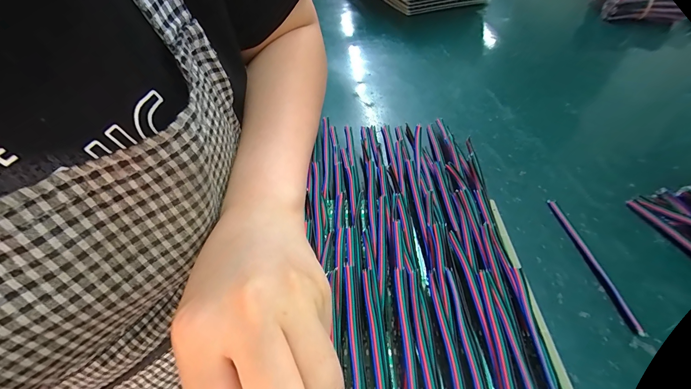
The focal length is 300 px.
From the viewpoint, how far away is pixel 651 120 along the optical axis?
0.68m

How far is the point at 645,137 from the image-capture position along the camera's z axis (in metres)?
0.72

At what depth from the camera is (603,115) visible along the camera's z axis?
2.428ft

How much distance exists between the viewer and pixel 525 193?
9.57 inches

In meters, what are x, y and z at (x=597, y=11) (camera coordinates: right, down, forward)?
(0.457, -0.332, 0.544)

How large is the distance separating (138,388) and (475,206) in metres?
0.28

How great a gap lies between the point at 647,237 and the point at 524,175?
0.290 feet

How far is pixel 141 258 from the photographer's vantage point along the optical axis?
14.1 cm

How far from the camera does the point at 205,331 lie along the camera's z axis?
106mm

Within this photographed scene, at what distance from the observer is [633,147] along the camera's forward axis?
2.517 feet

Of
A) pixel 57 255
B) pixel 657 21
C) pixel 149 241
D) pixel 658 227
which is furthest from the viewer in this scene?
pixel 657 21

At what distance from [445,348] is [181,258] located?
147 millimetres

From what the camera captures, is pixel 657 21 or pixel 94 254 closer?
pixel 94 254

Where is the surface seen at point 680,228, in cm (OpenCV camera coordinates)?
(23.5, 2.3, 21.0)

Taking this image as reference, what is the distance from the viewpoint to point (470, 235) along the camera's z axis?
0.662 ft

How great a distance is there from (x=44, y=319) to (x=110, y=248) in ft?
0.11

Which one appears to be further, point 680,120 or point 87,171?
point 680,120

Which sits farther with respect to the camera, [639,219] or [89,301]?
[639,219]

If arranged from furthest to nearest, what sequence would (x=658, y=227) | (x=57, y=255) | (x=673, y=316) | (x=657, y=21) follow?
1. (x=657, y=21)
2. (x=658, y=227)
3. (x=673, y=316)
4. (x=57, y=255)

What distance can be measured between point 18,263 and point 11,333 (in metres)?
0.03

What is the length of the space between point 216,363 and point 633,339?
0.715ft

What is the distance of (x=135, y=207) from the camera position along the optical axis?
134 millimetres

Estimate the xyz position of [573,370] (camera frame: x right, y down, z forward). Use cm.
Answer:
(12.1, 9.4, 15.9)
